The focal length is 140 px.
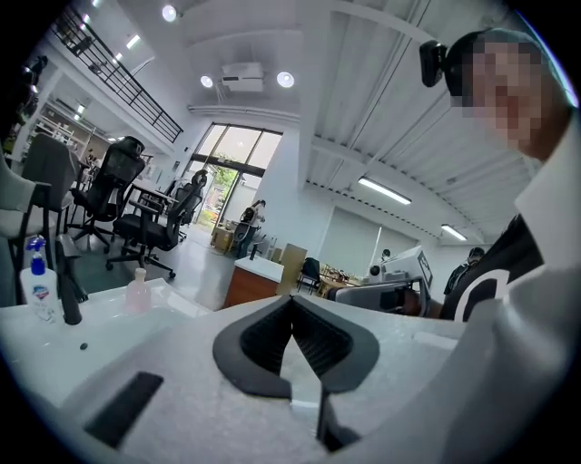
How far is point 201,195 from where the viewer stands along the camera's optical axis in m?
2.63

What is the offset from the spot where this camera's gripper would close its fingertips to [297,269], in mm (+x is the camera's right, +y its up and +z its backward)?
(180, -1121, -3719)

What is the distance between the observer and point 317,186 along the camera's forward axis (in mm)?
4139

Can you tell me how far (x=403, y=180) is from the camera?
202.7 cm

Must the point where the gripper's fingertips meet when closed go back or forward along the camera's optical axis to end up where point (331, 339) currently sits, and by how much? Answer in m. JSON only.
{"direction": "back", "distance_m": 0.042}

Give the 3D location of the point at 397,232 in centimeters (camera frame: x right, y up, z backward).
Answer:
(361.3, -12.5, -397.9)

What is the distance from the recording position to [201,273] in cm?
160.5

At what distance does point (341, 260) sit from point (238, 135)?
6086 mm

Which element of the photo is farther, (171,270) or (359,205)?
(359,205)

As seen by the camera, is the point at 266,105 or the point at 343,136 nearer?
the point at 343,136

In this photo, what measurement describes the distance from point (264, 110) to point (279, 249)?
4894mm

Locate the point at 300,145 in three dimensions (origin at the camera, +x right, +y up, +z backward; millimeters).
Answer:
(162, 1459, -2175)

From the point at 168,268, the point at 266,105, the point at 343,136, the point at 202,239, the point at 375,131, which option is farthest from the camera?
the point at 266,105

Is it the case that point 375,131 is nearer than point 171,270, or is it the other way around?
point 171,270

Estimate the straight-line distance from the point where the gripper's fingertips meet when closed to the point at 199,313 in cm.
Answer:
45.0

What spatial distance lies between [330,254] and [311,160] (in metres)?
2.67

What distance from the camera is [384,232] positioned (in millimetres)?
4008

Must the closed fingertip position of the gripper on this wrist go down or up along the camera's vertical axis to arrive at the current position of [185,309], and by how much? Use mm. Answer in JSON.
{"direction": "down", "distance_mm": 207}

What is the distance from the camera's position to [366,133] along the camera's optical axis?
1.63 meters

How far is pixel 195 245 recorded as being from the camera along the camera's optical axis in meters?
2.70

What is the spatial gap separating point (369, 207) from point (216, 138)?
6.51 meters

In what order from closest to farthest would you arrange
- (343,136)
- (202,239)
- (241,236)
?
(343,136), (241,236), (202,239)

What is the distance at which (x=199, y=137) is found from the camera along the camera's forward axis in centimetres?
447.0

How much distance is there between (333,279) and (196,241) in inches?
149.57

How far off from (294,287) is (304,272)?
1.691 feet

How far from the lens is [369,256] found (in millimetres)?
3976

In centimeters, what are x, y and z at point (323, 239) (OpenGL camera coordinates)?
(98.6, -32.8, -403.6)
